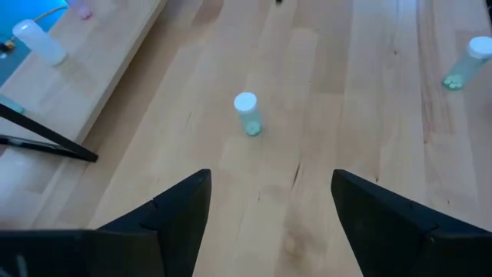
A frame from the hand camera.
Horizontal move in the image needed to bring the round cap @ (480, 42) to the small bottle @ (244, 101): left.
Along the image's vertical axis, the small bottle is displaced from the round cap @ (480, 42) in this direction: down.
